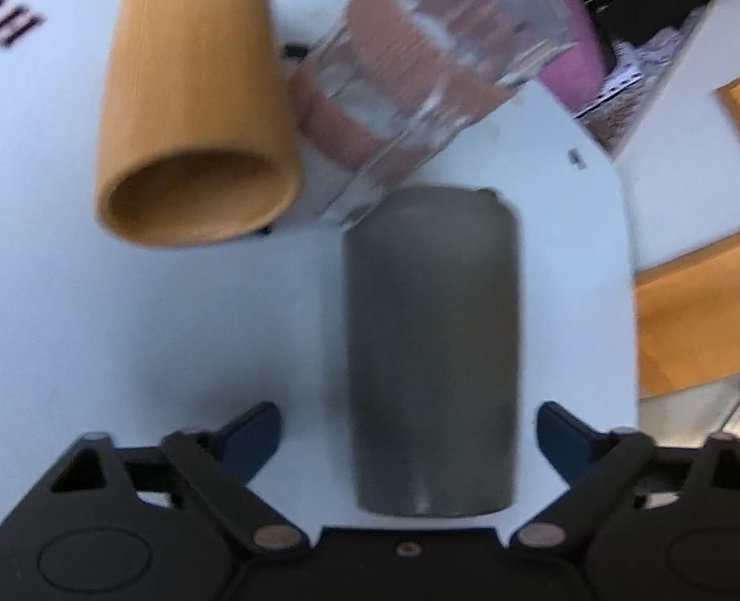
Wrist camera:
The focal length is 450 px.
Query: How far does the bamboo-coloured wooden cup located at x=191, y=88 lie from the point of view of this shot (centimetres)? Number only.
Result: 10.7
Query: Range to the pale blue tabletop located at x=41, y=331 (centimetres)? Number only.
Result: 12.2
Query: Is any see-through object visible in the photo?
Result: Yes, there is a clear object with pinkish-brown bands near the top.
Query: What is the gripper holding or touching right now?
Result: The gripper does not appear to be holding anything; its jaws are open on either side of a dark grey cylinder-like object.
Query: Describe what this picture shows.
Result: An open black gripper reaches towards a dark grey cylinder-like object on a pale surface, with a tan wooden cup and a clear banded container lying beyond it.
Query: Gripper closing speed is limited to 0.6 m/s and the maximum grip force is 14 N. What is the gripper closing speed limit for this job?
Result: The gripper closing speed limit is 0.6 m/s.
